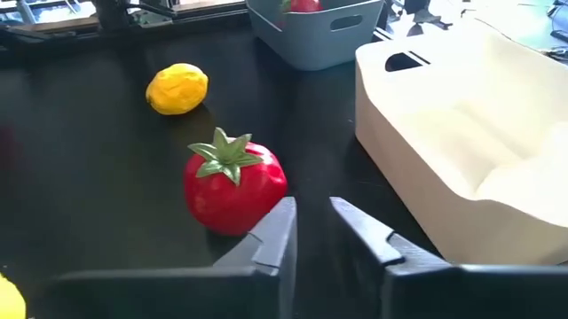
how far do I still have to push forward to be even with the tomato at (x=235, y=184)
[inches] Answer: 2.5 in forward.
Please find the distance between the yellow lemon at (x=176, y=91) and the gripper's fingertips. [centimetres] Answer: That's about 24.7 cm.
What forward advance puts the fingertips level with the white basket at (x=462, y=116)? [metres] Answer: Still 0.200 m.
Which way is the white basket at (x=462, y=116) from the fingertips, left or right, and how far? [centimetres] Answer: 16.8 cm to the right, more or less.
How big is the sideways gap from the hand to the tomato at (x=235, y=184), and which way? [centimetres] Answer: Something like 4.4 cm to the left.
